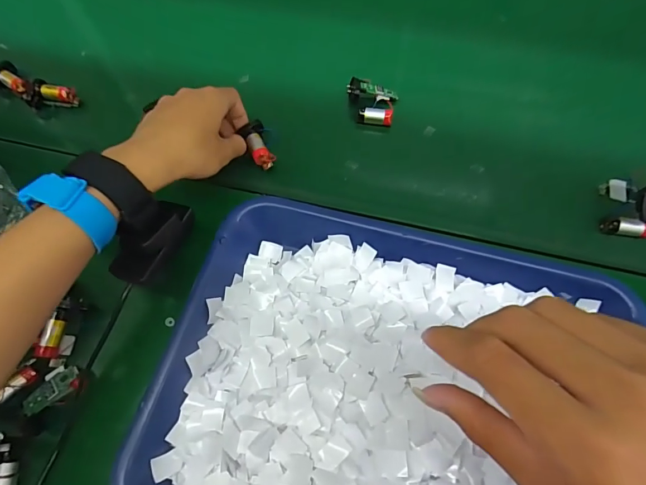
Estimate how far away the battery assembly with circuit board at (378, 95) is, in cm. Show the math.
Endpoints: (346, 85), (398, 99)
Actual span ≈ 5.6 cm
Span in pixels = √((398 − 346)² + (99 − 85)²) = 54 px
Focal length ≈ 390 px
Distance = focal length × actual span / span in pixels = 390 × 5.6 / 54 = 40.4 cm
